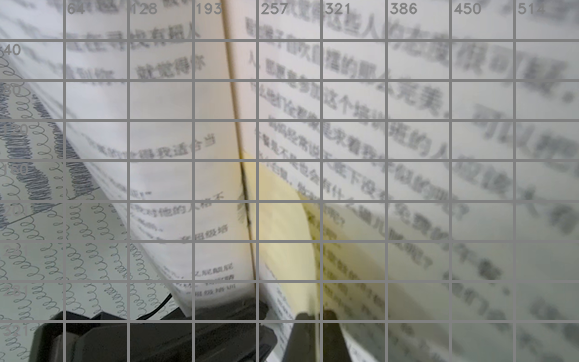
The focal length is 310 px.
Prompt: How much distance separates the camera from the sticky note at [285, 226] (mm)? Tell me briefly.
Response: Around 102 mm.

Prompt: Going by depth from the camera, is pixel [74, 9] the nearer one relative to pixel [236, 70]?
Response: yes

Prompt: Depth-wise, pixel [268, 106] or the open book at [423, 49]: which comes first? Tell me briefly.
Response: The open book at [423, 49] is nearer the lens.

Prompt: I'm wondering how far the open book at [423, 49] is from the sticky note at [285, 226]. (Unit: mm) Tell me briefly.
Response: Roughly 69 mm in a straight line.

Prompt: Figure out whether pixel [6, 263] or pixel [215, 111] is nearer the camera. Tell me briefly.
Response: I'd say pixel [215, 111].

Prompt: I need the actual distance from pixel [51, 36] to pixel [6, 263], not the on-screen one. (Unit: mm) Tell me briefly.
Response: I get 614 mm.

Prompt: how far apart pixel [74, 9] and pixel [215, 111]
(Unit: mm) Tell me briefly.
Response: Best guess: 37 mm.

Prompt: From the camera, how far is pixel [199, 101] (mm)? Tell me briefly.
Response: Around 84 mm.

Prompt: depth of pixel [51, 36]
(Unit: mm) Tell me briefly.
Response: The depth is 67 mm.

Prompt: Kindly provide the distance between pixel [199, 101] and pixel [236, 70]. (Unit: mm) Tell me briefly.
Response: Looks like 13 mm.

